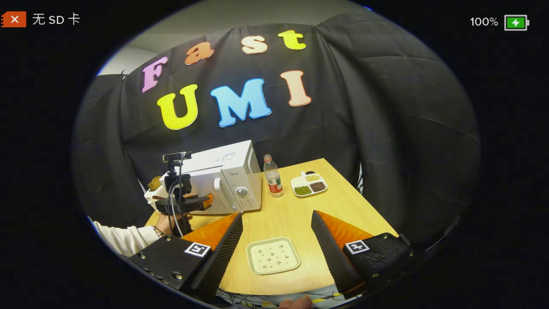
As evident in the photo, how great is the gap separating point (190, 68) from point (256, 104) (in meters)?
0.57

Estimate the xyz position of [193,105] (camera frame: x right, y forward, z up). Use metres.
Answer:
(-0.514, 0.689, 0.368)

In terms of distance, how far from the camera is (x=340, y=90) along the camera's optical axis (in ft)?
2.40

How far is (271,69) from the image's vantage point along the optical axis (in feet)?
2.30

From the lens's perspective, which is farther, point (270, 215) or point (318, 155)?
point (318, 155)

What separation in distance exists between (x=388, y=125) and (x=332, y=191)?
1.569ft

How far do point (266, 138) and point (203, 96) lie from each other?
0.52 m

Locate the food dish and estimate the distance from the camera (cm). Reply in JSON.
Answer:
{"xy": [273, 255], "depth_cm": 30.3}

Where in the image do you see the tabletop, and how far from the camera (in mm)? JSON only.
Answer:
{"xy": [309, 210], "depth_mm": 464}

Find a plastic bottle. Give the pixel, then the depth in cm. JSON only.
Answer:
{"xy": [273, 176], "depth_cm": 53.9}

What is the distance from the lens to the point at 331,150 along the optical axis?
89.3 centimetres

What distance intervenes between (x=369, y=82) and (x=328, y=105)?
34.5 cm

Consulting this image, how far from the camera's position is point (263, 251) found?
32.4 centimetres

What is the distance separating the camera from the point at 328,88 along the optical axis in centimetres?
76.7

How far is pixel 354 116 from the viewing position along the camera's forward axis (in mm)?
694

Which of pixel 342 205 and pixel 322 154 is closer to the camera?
pixel 342 205

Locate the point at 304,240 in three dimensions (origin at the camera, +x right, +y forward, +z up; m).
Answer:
(0.088, 0.340, -0.286)

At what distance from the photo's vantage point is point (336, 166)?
933 mm

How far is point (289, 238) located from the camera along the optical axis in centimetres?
35.9

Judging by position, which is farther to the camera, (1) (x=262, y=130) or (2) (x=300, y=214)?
(1) (x=262, y=130)
